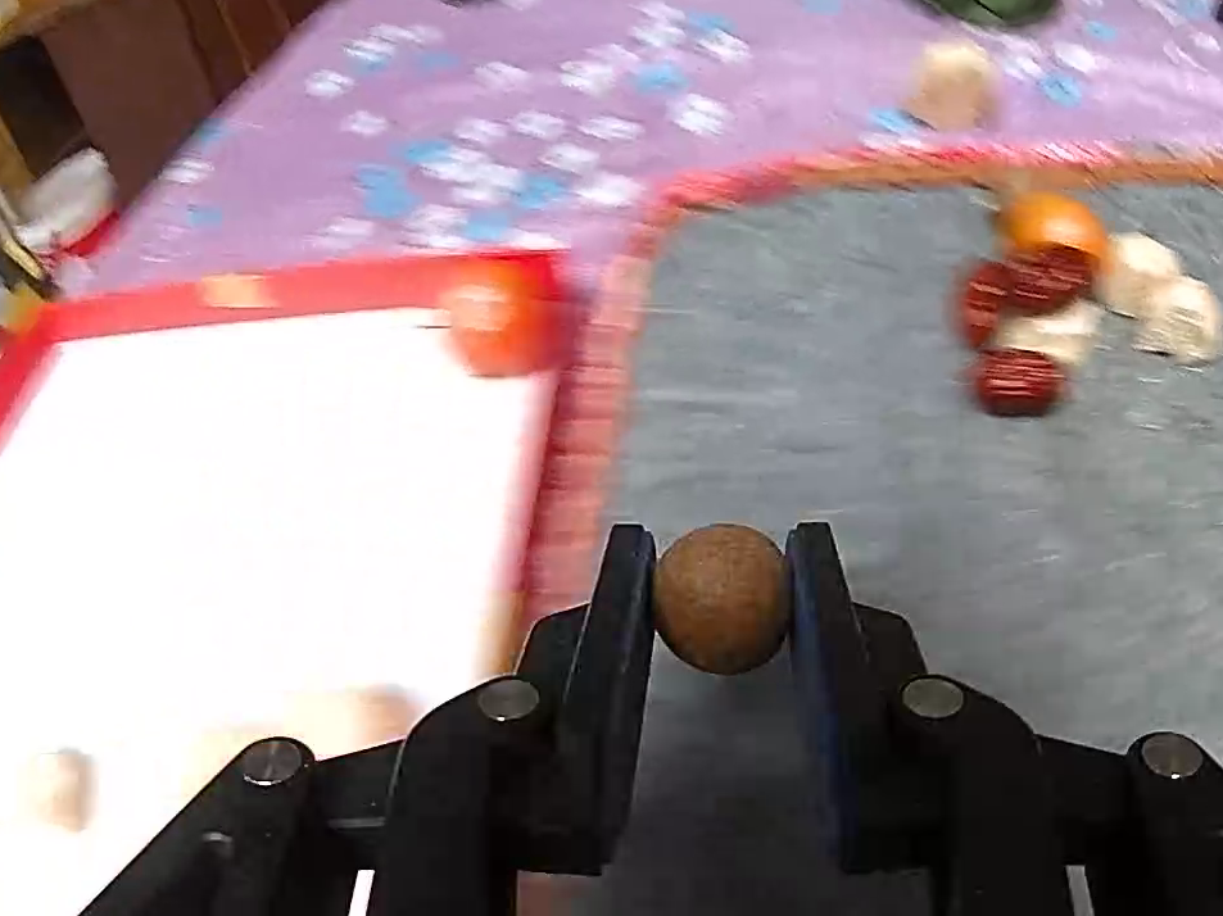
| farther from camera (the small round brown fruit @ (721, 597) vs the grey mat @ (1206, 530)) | The grey mat. |
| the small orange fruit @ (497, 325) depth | 22.8 cm. |
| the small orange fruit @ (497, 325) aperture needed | 3.7 cm. |
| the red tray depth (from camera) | 25.8 cm. |
